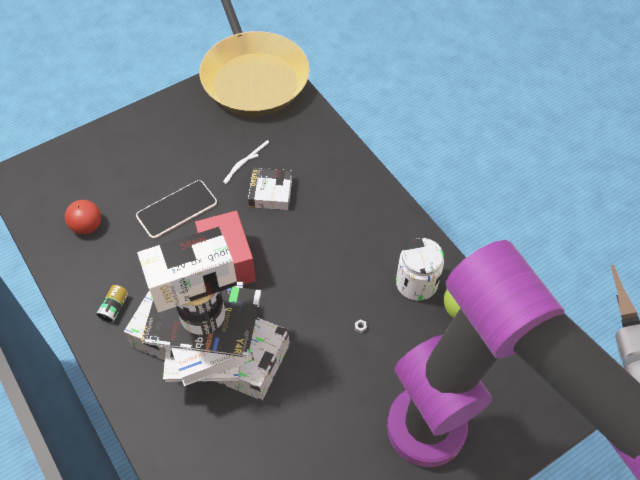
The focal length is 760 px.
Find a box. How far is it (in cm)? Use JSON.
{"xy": [270, 188], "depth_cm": 150.3}
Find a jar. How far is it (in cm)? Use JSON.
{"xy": [419, 269], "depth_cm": 131.9}
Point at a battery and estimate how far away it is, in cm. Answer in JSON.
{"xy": [112, 303], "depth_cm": 136.1}
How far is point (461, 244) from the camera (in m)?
2.51
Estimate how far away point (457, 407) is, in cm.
103.9
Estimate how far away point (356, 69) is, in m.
2.94
